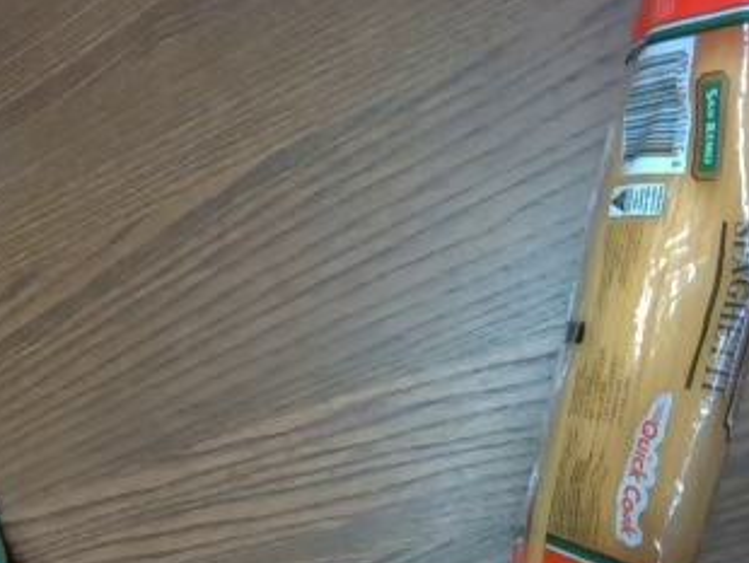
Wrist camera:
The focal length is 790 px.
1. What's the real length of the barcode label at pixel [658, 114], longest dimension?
About 0.044 m.
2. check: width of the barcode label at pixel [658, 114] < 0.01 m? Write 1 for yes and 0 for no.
0
